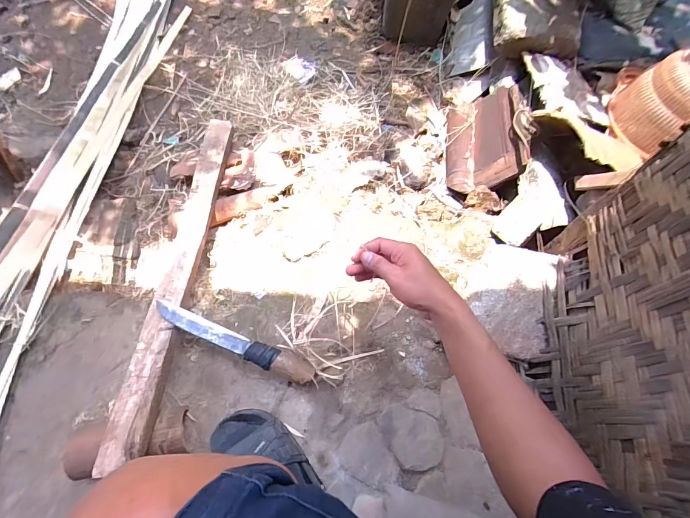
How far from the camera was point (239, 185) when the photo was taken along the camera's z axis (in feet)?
2.834

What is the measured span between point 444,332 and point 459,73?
35.88 inches

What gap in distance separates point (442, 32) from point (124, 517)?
1.245 m

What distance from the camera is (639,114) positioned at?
0.781m

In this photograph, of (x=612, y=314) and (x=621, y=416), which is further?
(x=612, y=314)

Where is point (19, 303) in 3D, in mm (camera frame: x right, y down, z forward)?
(-655, 90, 738)

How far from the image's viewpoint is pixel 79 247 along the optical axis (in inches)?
32.01

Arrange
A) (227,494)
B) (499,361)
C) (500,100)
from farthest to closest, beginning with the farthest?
1. (500,100)
2. (499,361)
3. (227,494)

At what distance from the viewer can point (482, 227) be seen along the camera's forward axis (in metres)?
0.830

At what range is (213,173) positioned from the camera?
848 mm

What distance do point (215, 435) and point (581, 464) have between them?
1.734 feet

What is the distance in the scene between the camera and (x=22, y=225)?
547mm

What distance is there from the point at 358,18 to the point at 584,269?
38.78 inches

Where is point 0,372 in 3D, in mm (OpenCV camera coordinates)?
(-635, 208, 676)

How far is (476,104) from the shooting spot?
3.290 feet

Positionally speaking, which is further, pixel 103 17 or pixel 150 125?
pixel 103 17

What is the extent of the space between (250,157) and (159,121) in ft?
1.061

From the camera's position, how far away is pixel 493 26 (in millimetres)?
921

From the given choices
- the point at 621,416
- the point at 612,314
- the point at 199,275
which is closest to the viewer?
the point at 621,416

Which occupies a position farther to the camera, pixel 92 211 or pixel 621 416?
pixel 92 211

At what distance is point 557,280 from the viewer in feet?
2.151

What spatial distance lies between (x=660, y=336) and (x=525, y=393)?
219mm

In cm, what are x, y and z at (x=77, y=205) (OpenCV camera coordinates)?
(-62.7, -12.6, 85.9)
